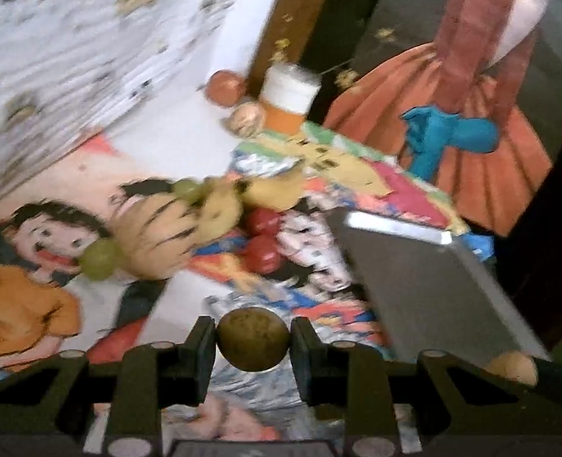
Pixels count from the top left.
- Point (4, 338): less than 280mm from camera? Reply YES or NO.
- YES
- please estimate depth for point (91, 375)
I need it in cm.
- 8.8cm
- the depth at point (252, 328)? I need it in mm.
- 147mm
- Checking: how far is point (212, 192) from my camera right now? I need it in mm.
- 345mm
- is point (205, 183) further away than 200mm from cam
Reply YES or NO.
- YES
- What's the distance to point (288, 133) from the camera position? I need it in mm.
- 660mm
